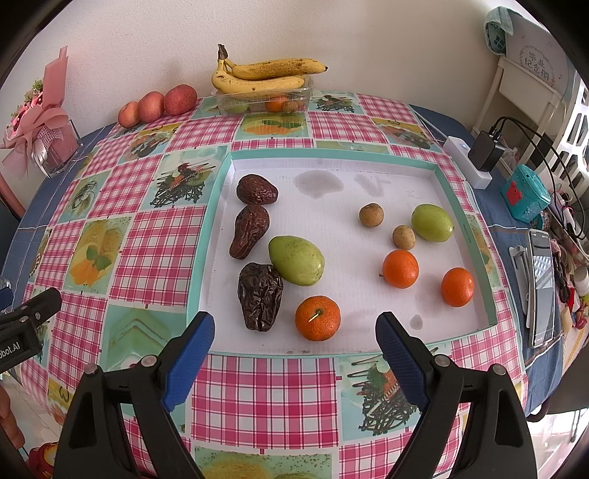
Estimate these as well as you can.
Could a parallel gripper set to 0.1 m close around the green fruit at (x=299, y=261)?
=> yes
